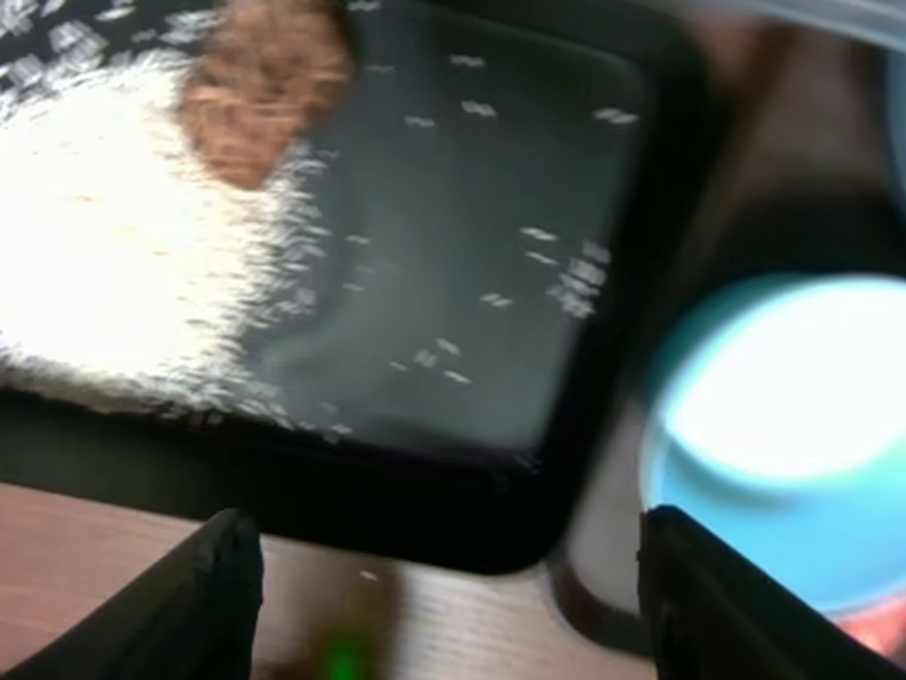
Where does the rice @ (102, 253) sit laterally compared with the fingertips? 12 centimetres left, more or less.
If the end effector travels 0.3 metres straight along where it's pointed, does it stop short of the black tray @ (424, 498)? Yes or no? No
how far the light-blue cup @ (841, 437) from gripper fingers It's 23 centimetres.
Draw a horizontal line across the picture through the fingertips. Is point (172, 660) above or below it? Point (172, 660) appears below the fingertips in the picture.
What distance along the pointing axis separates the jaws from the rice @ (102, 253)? 15 centimetres from the fingertips.
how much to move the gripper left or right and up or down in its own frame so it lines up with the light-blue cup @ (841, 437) The gripper should go 15 centimetres right and 9 centimetres down.
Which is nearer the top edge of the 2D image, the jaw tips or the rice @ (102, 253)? The rice @ (102, 253) is nearer the top of the 2D image than the jaw tips.
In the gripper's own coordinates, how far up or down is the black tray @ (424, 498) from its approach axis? The gripper's vertical error to the black tray @ (424, 498), expressed in its own frame, is 11 centimetres down.
